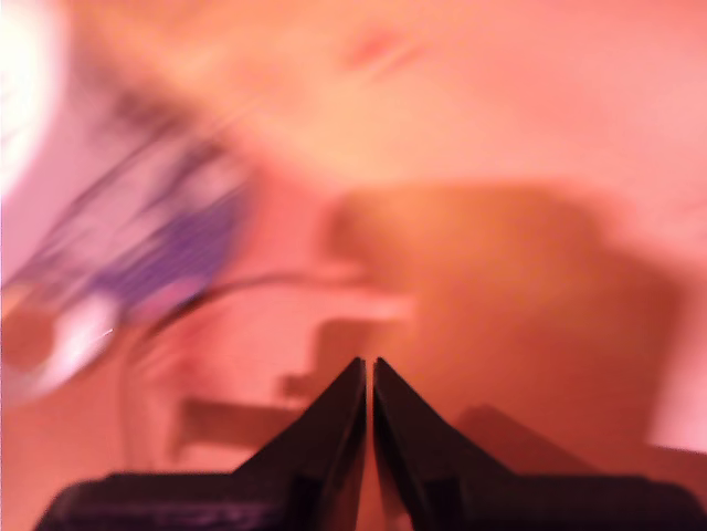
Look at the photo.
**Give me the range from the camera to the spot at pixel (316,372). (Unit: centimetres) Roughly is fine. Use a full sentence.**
The distance between the lens and the spot at pixel (316,372) is 17 cm.

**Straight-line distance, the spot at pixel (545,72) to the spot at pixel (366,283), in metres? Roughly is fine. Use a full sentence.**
From the spot at pixel (545,72) to the spot at pixel (366,283) it is 0.09 m.

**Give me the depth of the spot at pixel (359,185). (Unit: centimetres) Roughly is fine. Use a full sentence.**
Along the camera's viewing axis, the spot at pixel (359,185) is 17 cm out.

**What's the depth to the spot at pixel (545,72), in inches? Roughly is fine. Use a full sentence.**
The distance from the camera to the spot at pixel (545,72) is 6 in.

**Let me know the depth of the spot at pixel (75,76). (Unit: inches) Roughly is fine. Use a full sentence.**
From the viewpoint of this photo, the spot at pixel (75,76) is 9 in away.

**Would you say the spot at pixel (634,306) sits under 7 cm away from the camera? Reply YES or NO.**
NO

